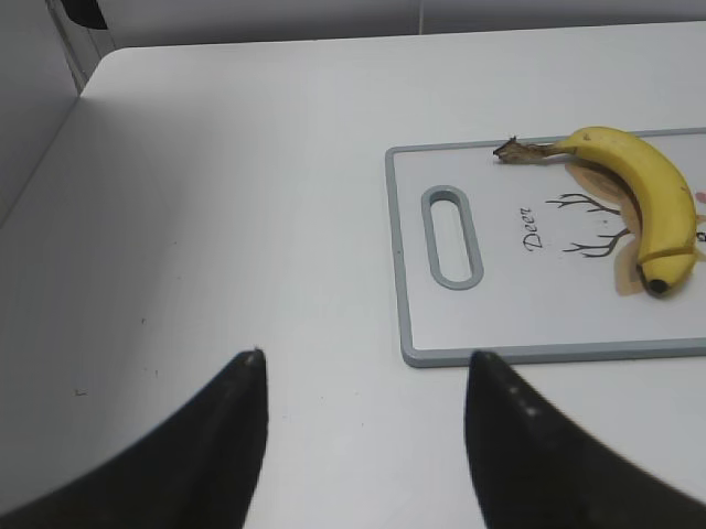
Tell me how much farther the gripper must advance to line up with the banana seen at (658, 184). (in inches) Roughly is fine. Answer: ~12 in
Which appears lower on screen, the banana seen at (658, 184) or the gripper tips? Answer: the gripper tips
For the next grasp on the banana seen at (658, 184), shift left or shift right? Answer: right
